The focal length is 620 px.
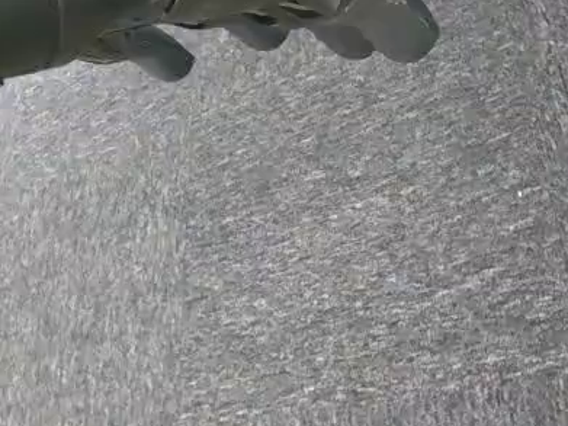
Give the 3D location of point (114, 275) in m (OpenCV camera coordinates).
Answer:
(-0.240, 0.089, 0.878)

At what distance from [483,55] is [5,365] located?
0.827 metres

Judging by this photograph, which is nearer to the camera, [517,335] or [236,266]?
[517,335]

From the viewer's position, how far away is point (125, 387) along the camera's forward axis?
798 millimetres

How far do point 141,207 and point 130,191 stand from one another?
0.136 ft

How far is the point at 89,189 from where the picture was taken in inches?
38.36

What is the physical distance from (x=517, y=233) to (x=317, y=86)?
1.032 ft

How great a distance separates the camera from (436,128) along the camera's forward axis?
650 mm

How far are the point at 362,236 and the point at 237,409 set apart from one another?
237 mm

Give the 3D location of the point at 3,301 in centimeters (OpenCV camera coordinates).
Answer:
(-46.6, 14.8, 102.7)

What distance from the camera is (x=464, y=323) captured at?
1.839 ft

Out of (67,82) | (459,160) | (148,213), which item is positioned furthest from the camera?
(67,82)

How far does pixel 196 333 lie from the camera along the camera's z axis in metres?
0.753

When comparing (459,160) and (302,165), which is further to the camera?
(302,165)

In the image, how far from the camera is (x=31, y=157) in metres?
1.107

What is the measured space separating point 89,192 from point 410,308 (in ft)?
1.904

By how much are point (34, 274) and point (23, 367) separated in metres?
0.149

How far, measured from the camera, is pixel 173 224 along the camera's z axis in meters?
0.837

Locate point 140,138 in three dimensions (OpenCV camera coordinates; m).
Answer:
(-0.214, -0.109, 0.938)

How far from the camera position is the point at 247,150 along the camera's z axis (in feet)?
2.612

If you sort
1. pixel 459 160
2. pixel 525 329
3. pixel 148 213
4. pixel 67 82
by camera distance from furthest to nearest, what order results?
pixel 67 82, pixel 148 213, pixel 459 160, pixel 525 329

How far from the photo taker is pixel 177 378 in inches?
29.46

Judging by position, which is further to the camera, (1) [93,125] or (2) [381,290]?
(1) [93,125]
